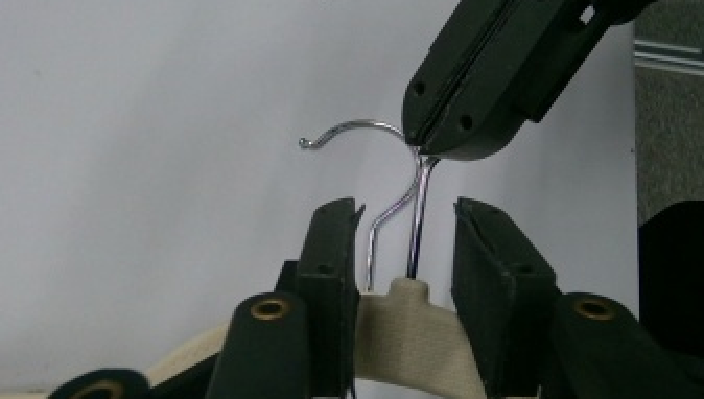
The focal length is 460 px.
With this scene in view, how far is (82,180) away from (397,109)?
0.452 ft

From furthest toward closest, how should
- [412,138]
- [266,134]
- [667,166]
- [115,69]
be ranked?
1. [667,166]
2. [115,69]
3. [266,134]
4. [412,138]

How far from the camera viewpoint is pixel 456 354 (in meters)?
0.09

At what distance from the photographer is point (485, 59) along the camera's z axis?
0.09m

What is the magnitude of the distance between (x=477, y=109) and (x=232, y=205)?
119 millimetres

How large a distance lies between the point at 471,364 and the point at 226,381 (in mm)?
50

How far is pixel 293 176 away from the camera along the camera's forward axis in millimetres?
187

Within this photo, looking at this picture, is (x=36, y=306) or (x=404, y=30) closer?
(x=36, y=306)

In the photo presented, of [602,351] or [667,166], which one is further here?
[667,166]

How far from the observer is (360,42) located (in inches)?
8.68

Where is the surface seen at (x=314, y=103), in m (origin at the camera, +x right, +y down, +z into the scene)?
(-0.017, -0.043, 0.204)

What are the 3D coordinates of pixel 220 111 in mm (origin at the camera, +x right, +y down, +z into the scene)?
(-59, -39, 205)

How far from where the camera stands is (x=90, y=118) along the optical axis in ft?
0.68

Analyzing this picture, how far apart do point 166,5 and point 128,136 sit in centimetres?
8.4

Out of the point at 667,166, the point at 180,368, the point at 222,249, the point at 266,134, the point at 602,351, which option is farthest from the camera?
the point at 667,166

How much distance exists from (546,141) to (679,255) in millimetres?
155

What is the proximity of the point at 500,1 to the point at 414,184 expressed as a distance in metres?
0.09

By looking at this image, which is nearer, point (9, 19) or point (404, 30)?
point (404, 30)

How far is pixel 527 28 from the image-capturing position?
87 millimetres

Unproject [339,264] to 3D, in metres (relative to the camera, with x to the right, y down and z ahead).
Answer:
(-0.002, 0.011, 0.079)

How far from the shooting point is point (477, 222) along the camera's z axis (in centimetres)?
9.3

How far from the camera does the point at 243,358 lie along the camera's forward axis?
0.06 meters

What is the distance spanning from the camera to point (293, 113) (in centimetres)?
20.3
